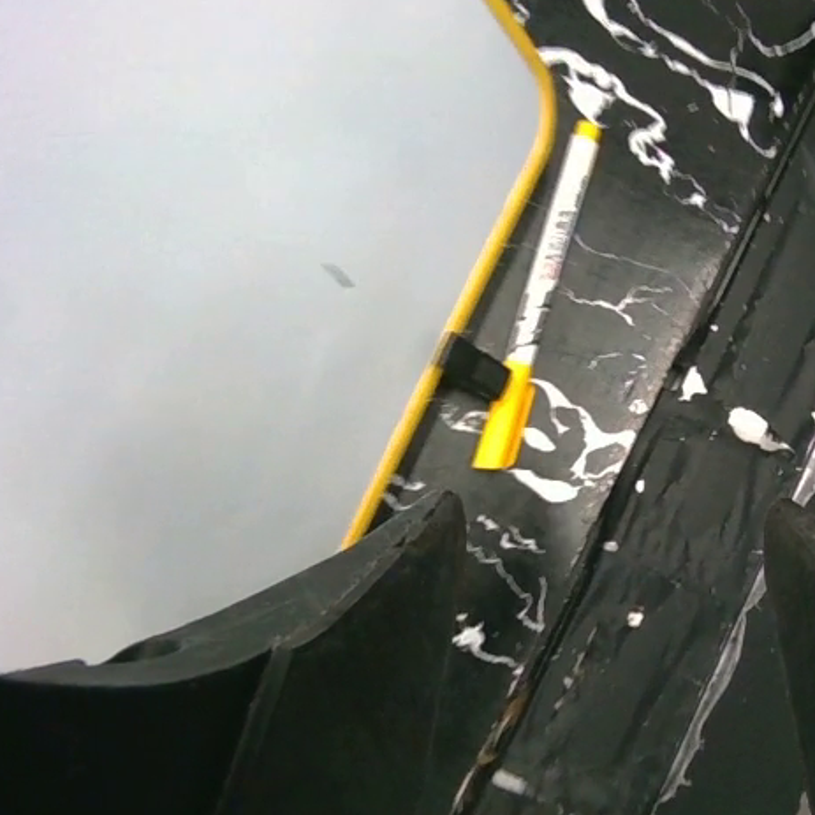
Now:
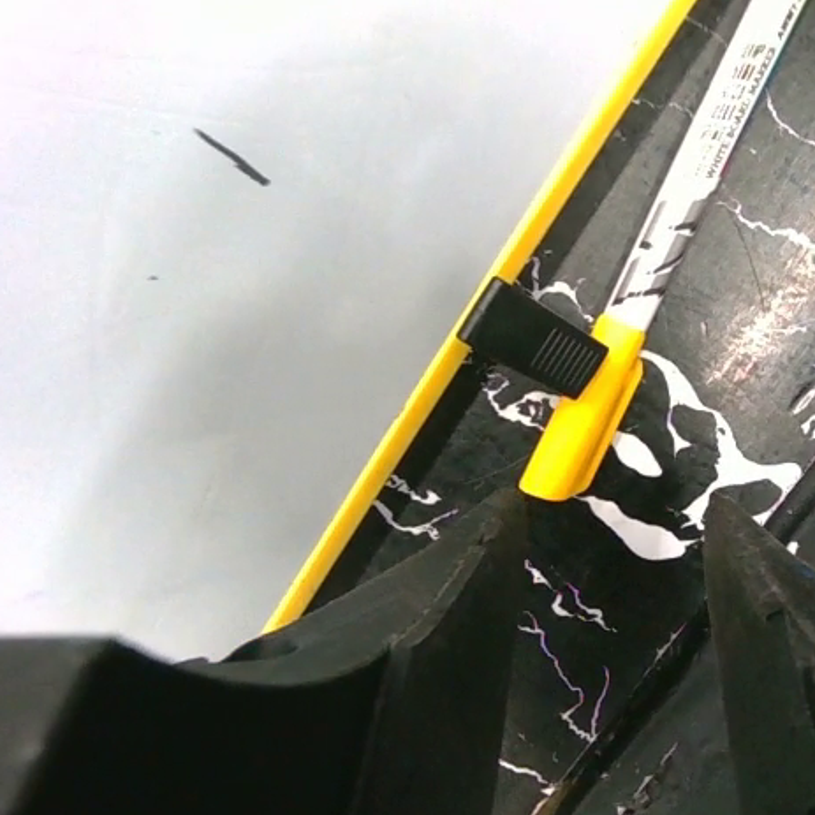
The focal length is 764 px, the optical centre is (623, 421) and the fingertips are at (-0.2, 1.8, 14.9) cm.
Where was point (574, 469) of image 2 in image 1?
[505, 446]
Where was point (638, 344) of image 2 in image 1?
[528, 373]
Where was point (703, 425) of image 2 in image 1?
[573, 416]
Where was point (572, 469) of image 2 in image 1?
[504, 446]
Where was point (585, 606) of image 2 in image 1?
[522, 539]
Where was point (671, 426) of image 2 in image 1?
[555, 419]
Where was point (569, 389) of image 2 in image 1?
[494, 393]
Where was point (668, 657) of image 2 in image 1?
[579, 565]
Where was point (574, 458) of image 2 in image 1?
[504, 440]
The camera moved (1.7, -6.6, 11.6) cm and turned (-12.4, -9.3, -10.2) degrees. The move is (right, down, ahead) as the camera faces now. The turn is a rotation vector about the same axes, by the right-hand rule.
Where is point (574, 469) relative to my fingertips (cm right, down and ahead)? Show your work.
In image 1: (505, 446)
Lens distortion: small
Corrected for the turn = (505, 446) rotated by (12.4, 9.3, 10.2) degrees = (641, 270)
Parallax in y = 270 - 469 = -199 px
Pixels from centre = 270 - 421 = -151 px
Depth = (focal length * move down - pixels from centre * move ahead) / parallax = (764 * (-6.6) - (-151) * 11.6) / (-199) = (-5042.4 - (-1751.6)) / (-199) = -3290.8 / (-199) = 16.5 cm
Right of the camera = (x - centre x) * depth / focal length = (574 - 623) * 16.5 / 764 = -1.1 cm
Down from the camera = (y - centre y) * depth / focal length = (469 - 421) * 16.5 / 764 = 1.0 cm
Offset = (right, down, depth) - fingertips = (-1.1, 1.0, 16.5) - (-0.2, 1.8, 14.9) = (-0.9, -0.8, 1.6) cm
If I closed now, would that point be between the fingertips? no
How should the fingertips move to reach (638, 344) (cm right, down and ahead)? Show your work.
In image 1: (528, 373)
Lens distortion: small
Corrected for the turn = (528, 373) rotated by (12.4, 9.3, 10.2) degrees = (677, 198)
Parallax in y = 198 - 344 = -146 px
Pixels from centre = 198 - 421 = -223 px
Depth = (focal length * move down - pixels from centre * move ahead) / parallax = (764 * (-6.6) - (-223) * 11.6) / (-146) = (-5042.4 - (-2586.8)) / (-146) = -2455.6 / (-146) = 16.8 cm
Right of the camera = (x - centre x) * depth / focal length = (638 - 623) * 16.8 / 764 = 0.3 cm
Down from the camera = (y - centre y) * depth / focal length = (344 - 421) * 16.8 / 764 = -1.7 cm
Offset = (right, down, depth) - fingertips = (0.3, -1.7, 16.8) - (-0.2, 1.8, 14.9) = (0.5, -3.5, 1.9) cm
If I closed now, would that point be between the fingertips? no
